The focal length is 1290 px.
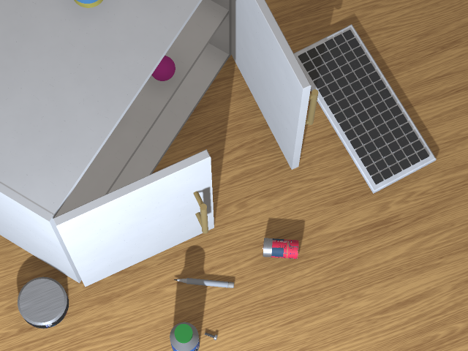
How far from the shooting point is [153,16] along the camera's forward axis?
198.7cm

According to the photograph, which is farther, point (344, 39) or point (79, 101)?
point (344, 39)

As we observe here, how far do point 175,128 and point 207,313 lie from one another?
0.343 metres

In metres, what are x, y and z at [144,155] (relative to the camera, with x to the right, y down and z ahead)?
(-0.161, -0.036, 2.317)

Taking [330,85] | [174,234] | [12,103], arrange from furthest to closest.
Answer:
[330,85], [174,234], [12,103]

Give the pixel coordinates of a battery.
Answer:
[281, 248]

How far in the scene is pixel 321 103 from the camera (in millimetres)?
2347

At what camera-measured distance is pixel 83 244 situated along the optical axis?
2023mm

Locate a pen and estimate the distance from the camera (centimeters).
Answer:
(207, 282), 224.6 centimeters

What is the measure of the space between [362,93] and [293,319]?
0.433m

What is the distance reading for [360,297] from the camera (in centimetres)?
224.9

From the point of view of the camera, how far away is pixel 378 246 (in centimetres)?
227.8

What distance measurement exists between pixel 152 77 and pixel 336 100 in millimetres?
374

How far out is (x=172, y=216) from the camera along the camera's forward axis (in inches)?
82.89

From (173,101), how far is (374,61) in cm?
37.5

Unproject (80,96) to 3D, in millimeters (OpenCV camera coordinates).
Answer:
(-232, -118, 1945)

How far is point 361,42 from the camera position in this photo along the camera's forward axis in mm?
2384

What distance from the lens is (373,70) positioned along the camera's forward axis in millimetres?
2363

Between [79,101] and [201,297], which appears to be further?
[201,297]
